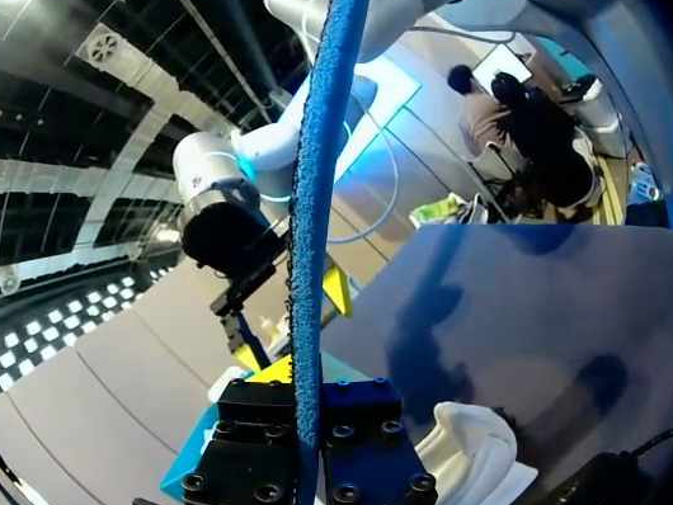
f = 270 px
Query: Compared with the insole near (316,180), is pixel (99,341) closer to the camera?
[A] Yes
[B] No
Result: B
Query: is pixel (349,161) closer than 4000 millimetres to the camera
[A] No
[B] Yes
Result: B
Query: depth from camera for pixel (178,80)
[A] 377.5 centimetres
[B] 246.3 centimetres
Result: A
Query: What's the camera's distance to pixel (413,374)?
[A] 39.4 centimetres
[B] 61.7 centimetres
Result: A
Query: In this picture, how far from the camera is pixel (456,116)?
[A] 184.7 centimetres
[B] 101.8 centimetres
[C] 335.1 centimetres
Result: A
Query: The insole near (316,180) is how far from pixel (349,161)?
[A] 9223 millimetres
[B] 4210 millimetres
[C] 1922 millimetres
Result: C
